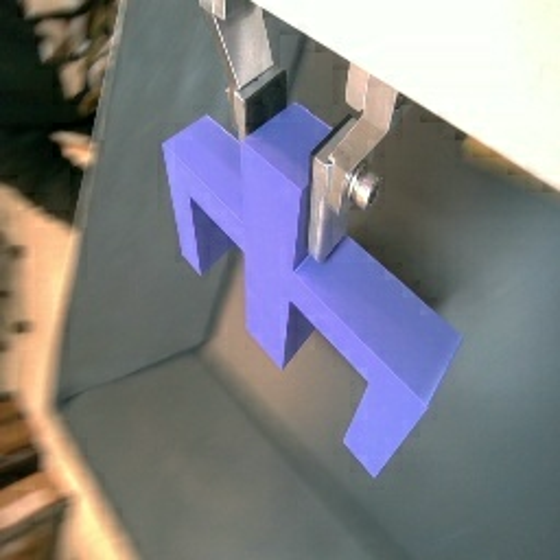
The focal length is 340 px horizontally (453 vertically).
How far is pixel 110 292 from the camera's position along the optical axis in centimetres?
48.0

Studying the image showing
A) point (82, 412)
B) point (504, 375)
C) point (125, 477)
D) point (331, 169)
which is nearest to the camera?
point (331, 169)

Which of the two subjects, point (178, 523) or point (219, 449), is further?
point (219, 449)

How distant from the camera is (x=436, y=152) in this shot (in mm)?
371

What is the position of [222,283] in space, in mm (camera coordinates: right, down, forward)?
(-80, 4, 529)

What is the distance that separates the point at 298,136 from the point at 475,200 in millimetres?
301

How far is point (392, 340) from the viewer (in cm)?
12.6

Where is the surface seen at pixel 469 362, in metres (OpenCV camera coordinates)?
(0.208, 0.066, 0.361)

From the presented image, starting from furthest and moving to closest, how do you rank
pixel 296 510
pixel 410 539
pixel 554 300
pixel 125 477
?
pixel 125 477, pixel 296 510, pixel 410 539, pixel 554 300

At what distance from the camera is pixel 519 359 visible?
0.338 m

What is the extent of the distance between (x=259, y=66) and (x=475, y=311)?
32.7 centimetres

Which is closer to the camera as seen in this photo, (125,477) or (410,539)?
(410,539)

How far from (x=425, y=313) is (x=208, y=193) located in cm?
10.6

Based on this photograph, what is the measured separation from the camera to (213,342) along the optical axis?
54.3 cm

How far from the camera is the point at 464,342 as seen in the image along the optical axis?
36.3cm

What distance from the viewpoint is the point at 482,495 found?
1.174 ft

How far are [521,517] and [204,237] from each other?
37.8 centimetres

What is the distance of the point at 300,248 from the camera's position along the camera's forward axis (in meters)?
0.136

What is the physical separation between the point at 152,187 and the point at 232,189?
1.094ft

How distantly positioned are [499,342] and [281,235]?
0.317 meters

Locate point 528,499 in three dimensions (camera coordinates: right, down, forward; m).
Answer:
(0.254, 0.165, 0.338)

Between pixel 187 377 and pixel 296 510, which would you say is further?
pixel 187 377

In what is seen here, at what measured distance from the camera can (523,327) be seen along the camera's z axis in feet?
1.101
